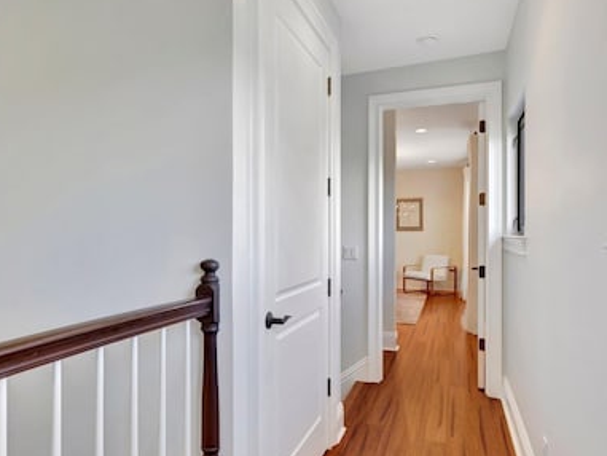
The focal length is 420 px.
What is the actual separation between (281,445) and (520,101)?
224 cm

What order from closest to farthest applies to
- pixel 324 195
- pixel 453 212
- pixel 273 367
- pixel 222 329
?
pixel 222 329 → pixel 273 367 → pixel 324 195 → pixel 453 212

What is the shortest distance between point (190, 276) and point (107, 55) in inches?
35.5

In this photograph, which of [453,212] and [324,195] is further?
[453,212]

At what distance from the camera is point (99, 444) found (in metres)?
0.97

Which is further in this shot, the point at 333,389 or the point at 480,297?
the point at 480,297

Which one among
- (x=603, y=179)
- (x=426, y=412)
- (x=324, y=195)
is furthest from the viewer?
(x=426, y=412)

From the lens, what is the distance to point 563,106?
5.08ft

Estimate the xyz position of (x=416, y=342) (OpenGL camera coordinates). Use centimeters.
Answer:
(125, -128, -472)

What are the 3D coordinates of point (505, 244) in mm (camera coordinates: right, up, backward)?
(1391, -121, -2958)

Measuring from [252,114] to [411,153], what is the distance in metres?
6.09

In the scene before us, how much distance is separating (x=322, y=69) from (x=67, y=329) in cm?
188

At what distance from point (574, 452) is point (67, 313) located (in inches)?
72.3

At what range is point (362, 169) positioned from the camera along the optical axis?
3388 millimetres

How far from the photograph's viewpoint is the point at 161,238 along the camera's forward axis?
4.75 ft

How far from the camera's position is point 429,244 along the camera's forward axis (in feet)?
29.4

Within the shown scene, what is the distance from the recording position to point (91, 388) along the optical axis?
1549 millimetres

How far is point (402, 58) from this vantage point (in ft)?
10.5

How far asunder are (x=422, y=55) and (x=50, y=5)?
243cm

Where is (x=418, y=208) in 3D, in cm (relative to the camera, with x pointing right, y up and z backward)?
(243, 41, -911)

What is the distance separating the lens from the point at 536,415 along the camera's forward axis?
6.43ft

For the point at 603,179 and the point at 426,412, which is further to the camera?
the point at 426,412

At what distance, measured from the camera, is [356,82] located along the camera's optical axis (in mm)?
3476
